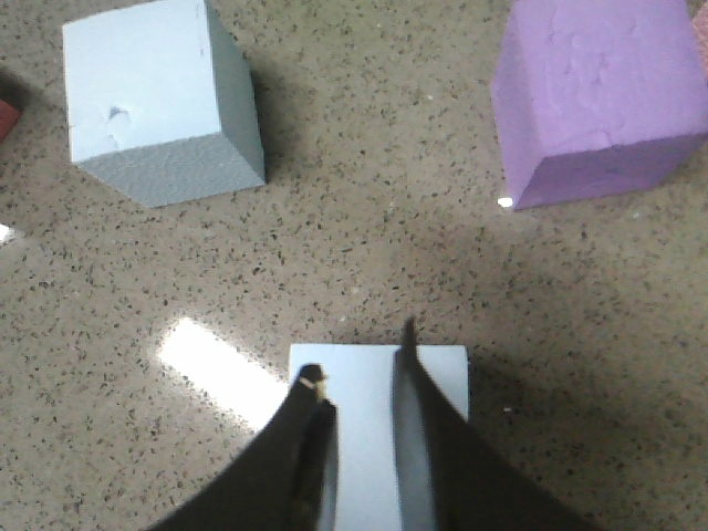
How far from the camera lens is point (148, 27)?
0.214 meters

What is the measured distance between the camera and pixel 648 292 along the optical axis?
0.227m

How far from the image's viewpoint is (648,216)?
234 mm

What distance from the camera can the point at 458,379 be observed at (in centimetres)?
18.1

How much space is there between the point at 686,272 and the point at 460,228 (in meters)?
0.093

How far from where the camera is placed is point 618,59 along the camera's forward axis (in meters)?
0.189

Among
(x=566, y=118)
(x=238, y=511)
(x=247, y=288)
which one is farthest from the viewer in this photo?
(x=247, y=288)

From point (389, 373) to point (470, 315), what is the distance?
6.7 cm

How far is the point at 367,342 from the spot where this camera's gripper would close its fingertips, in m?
0.121

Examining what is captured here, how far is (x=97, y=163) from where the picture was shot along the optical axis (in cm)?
21.1

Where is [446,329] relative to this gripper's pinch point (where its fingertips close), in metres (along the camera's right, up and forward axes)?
(0.038, -0.001, 0.118)

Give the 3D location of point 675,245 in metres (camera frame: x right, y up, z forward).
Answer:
(0.136, 0.003, 0.230)

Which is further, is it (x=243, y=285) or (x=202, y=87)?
(x=243, y=285)

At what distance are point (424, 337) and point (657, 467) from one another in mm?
162

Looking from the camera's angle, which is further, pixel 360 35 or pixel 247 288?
pixel 360 35

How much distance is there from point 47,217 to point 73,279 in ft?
0.117

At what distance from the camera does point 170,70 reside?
0.209 meters

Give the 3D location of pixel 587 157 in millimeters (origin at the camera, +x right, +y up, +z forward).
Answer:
(82, 33, 190)

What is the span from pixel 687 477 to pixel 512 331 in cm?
16.2

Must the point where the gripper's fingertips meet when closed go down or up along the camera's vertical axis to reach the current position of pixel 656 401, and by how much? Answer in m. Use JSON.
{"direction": "down", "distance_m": 0.027}

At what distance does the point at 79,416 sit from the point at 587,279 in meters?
0.230

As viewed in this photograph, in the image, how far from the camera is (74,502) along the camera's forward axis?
0.226 feet

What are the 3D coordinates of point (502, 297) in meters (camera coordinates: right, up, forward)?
(0.065, -0.019, 0.234)

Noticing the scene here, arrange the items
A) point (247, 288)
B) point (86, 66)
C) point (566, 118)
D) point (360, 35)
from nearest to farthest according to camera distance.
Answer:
point (566, 118)
point (86, 66)
point (247, 288)
point (360, 35)

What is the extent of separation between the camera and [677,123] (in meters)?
0.182

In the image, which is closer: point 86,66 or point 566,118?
point 566,118

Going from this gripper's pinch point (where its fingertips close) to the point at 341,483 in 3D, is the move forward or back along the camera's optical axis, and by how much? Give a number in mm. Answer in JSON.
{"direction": "forward", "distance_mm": 60}
